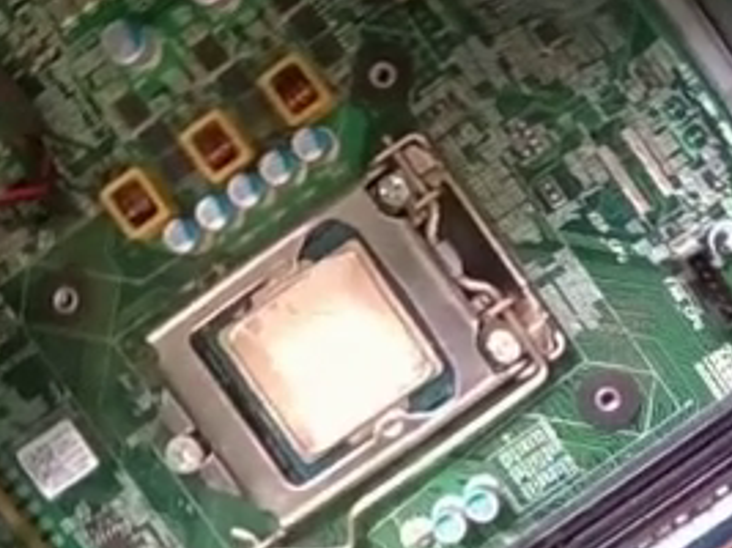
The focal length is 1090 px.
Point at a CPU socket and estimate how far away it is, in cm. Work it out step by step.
Position in the image: (382, 327)
Endpoints: (211, 450), (498, 242)
Size in the image = sqrt((498 - 211)^2 + (450 - 242)^2) = 354 px
Physical size: about 6.7 cm
Distance = focal length * physical size / size in the image = 1090 * 6.7 / 354 = 20.6 cm
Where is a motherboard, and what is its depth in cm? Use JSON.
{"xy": [217, 269], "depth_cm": 20.7}
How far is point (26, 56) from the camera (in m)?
0.21
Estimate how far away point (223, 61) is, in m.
0.21
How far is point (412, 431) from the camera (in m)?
0.21
